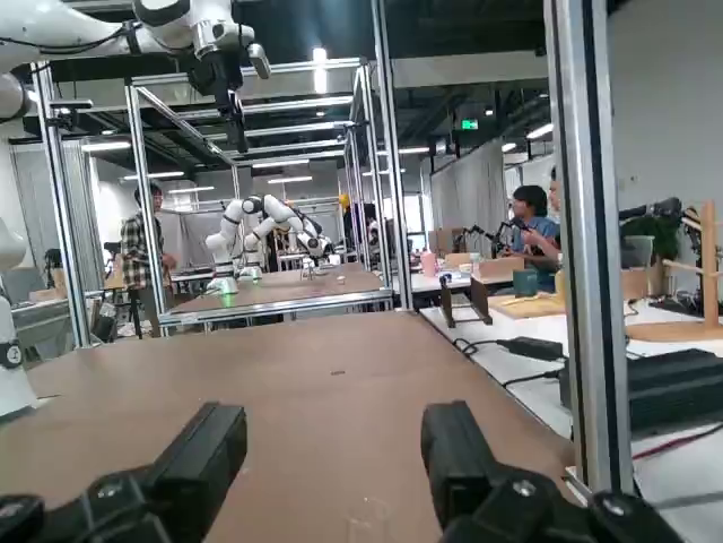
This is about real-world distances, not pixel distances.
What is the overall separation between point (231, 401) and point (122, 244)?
381.7 cm

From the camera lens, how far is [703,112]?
12.222 feet

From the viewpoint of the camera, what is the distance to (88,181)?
588.7 centimetres

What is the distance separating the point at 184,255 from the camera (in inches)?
234.52

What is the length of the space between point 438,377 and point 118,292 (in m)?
5.511

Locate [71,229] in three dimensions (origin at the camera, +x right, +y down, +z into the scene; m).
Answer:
(-1.085, -0.174, 1.602)

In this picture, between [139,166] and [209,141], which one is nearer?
[139,166]

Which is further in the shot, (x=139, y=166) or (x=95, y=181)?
(x=95, y=181)

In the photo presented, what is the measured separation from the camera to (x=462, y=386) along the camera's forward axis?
0.791 metres

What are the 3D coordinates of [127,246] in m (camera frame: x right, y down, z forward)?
(-2.208, -0.279, 4.030)

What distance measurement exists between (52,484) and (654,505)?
2.393 ft

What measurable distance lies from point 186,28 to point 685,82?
4553 mm

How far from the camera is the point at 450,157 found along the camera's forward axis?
21.462 ft

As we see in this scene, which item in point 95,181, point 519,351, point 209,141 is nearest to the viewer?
point 519,351

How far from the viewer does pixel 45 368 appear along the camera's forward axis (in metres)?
1.312

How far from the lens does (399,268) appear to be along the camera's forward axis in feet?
5.452

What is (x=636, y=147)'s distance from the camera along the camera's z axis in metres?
4.377

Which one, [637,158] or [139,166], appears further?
[637,158]

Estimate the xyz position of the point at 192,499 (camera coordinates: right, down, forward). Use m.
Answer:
(-0.037, 0.048, 0.092)

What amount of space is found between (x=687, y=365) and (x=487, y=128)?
6.411 metres

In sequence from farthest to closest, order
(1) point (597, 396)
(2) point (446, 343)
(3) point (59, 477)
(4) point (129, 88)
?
(4) point (129, 88), (2) point (446, 343), (3) point (59, 477), (1) point (597, 396)

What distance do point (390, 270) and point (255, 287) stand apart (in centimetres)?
125.5

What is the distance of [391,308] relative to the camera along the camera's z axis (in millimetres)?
2272
